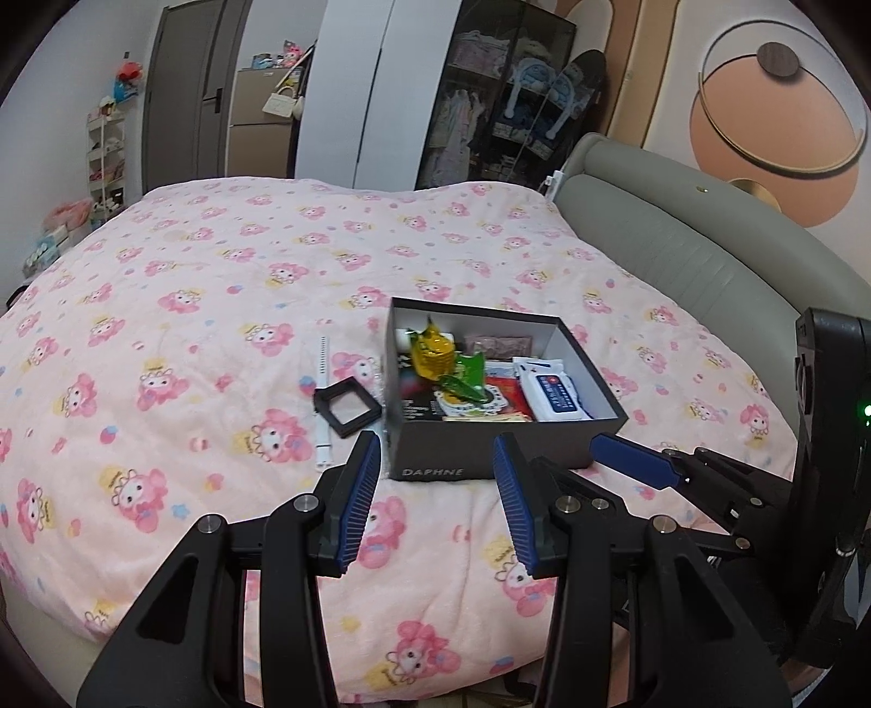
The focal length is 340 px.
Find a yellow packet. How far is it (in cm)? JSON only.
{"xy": [432, 354], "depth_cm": 42.7}
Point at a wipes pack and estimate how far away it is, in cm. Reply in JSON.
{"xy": [554, 392], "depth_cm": 46.0}
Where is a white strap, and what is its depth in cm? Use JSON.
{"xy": [323, 363], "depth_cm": 47.7}
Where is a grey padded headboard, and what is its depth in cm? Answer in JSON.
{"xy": [680, 261], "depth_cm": 79.2}
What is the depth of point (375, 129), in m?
1.65
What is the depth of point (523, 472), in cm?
9.0
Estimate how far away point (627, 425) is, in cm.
47.1
